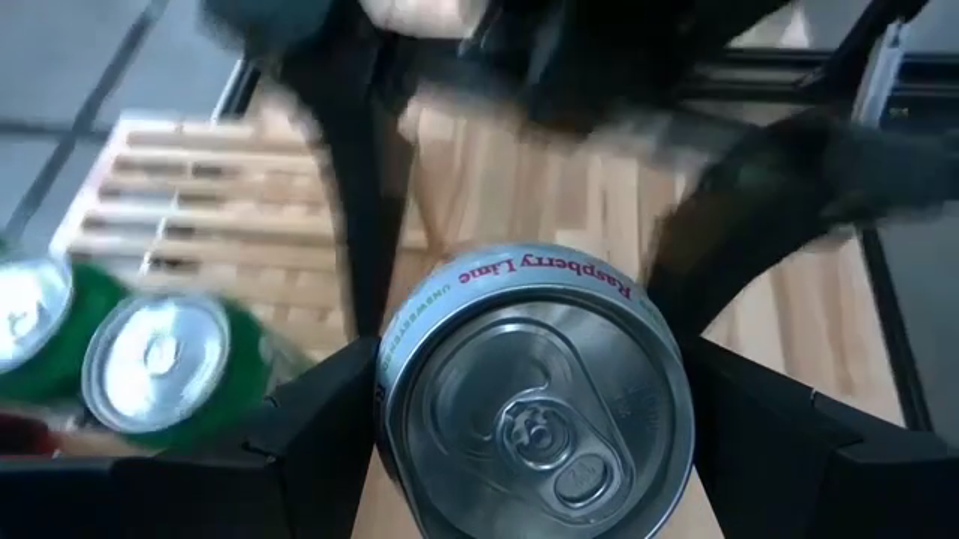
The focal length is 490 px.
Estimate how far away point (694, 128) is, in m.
0.135
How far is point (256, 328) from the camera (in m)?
0.191
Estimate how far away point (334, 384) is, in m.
0.080
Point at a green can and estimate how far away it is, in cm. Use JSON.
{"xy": [62, 297], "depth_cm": 18.8}
